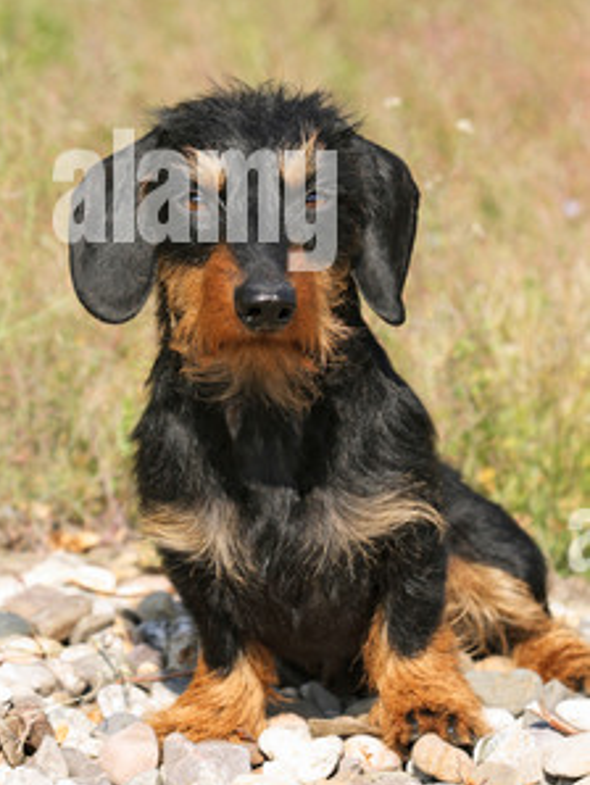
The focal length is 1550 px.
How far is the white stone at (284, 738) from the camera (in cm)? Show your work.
Edge pixels: (259, 752), (304, 720)
True size ≈ 11.7 cm
Apparent size = √((304 - 259)² + (752 - 720)²) = 55 px
Depth = focal length · true size / apparent size = 1550 · 11.7 / 55 = 329.7 cm
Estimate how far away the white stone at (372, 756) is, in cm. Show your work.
Edge pixels: (343, 760), (401, 761)
True size ≈ 12.3 cm
Apparent size = √((401 - 343)² + (761 - 760)²) = 58 px
Depth = focal length · true size / apparent size = 1550 · 12.3 / 58 = 328.7 cm
